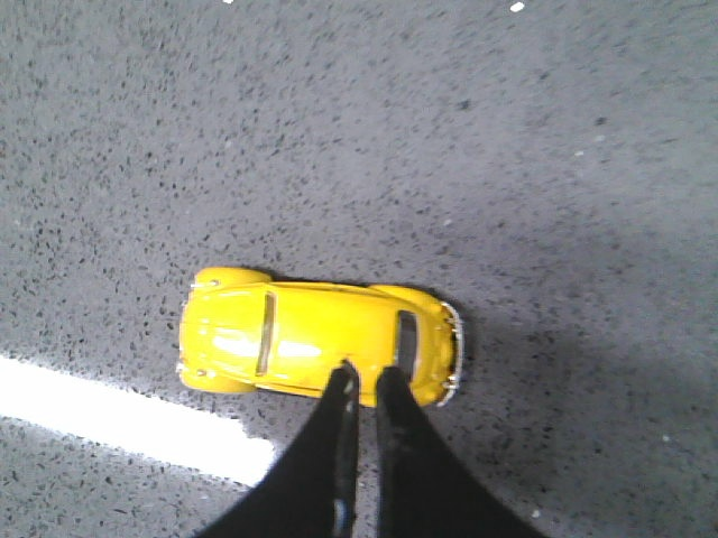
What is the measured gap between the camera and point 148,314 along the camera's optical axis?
23.0 cm

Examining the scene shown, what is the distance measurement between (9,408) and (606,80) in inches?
11.42

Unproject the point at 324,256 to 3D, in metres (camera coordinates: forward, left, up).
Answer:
(0.235, 0.016, 0.000)

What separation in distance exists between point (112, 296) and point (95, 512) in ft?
0.277

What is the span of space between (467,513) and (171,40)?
0.249m

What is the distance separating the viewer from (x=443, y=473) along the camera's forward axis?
75 mm

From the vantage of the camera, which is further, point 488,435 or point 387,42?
point 387,42

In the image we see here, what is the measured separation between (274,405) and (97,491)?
75 mm

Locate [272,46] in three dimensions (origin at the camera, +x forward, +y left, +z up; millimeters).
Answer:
(253, 42, 97)

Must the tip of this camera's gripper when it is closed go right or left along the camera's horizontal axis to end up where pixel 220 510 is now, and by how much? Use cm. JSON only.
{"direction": "left", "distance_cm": 5.6}

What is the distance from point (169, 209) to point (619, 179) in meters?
0.196

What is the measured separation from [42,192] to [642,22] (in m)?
0.280

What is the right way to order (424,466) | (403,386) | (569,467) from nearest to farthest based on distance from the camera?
(424,466) → (403,386) → (569,467)

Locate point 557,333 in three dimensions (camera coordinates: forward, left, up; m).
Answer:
(0.229, -0.080, -0.032)

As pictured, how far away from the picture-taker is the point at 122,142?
0.243m

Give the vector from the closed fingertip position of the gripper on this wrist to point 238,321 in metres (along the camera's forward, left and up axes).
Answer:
(0.085, 0.047, 0.008)

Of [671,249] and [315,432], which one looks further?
[671,249]

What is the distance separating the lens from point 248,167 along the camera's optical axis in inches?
9.51

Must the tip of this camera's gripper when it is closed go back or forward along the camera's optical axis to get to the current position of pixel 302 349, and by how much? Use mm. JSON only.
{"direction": "forward", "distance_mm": 77}

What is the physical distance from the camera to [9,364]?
22.5cm

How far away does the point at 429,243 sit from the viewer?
9.29 inches

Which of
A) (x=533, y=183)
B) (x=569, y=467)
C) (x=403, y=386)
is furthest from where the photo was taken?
(x=533, y=183)

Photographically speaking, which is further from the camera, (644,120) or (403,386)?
(644,120)

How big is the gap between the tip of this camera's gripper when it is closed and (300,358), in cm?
8.0

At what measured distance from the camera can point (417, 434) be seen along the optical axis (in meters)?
0.085

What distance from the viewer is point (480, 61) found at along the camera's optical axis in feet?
0.827

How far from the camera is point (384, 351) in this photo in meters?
0.194
